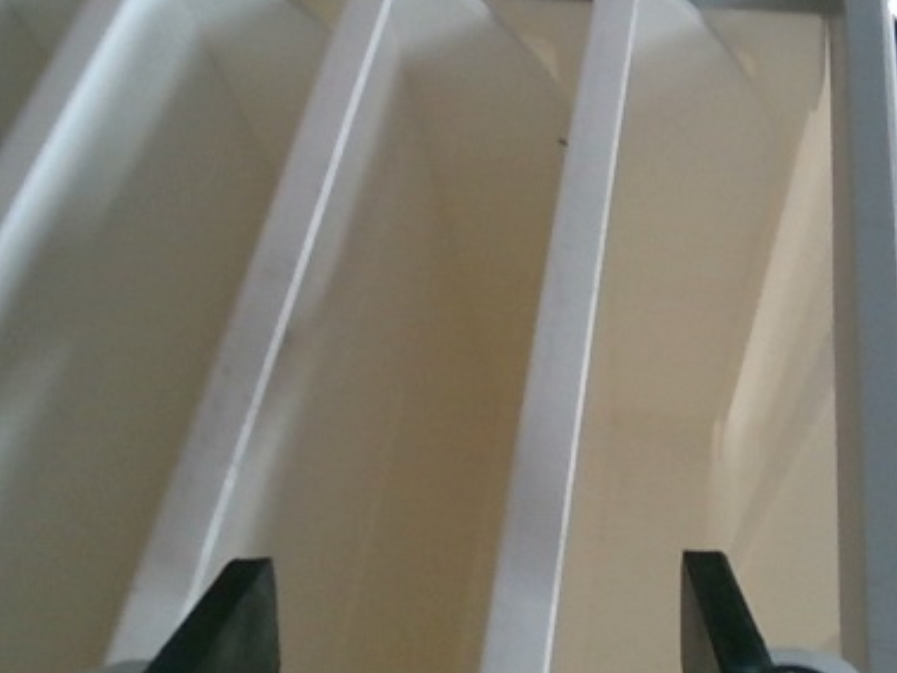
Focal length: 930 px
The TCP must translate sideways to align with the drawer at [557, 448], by 1.4 cm to the right.
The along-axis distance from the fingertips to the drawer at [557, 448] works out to 1.8 cm.
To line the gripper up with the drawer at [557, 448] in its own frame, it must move 2.1 cm up.
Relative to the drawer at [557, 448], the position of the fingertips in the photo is lower.
